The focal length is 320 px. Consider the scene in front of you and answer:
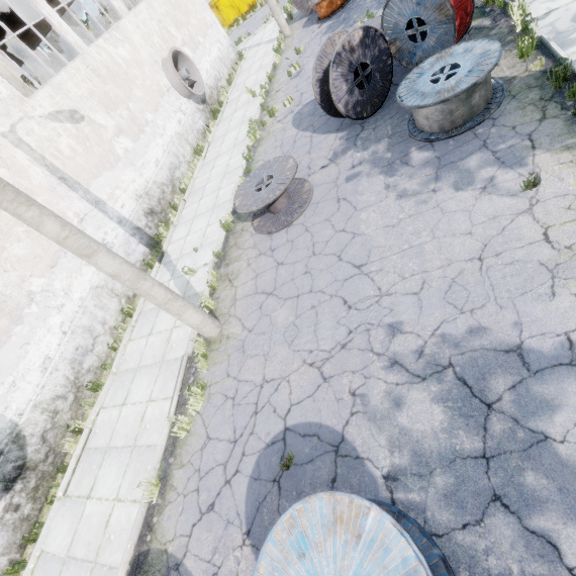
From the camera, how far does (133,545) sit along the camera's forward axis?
575cm

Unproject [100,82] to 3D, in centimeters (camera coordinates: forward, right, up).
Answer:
(1253, -703, 772)

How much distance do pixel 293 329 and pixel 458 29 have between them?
8.33 metres

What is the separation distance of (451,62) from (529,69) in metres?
1.63

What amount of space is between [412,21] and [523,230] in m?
7.15

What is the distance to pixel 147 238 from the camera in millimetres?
12416

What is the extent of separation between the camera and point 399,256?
6.04 metres

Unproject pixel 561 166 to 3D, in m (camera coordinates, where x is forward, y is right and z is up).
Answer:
(5.11, 4.42, 1.96)

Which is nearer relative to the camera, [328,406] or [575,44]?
[328,406]

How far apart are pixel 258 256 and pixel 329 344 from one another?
370cm

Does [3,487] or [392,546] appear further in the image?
[3,487]

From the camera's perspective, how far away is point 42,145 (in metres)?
10.1

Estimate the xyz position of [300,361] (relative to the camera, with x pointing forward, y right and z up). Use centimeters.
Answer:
(598, 24, -137)

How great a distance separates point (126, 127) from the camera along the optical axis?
1302cm

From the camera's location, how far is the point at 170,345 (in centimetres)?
862

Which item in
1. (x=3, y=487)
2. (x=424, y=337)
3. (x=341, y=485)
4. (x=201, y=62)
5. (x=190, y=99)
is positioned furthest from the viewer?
(x=201, y=62)

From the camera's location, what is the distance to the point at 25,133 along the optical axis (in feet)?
32.1

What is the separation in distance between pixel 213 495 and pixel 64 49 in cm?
4112

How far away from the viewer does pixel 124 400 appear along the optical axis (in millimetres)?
8375

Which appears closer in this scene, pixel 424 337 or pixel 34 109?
pixel 424 337

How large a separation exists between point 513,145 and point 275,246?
5423 mm

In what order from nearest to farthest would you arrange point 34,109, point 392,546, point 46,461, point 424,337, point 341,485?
point 392,546 → point 341,485 → point 424,337 → point 46,461 → point 34,109

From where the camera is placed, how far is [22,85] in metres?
13.1
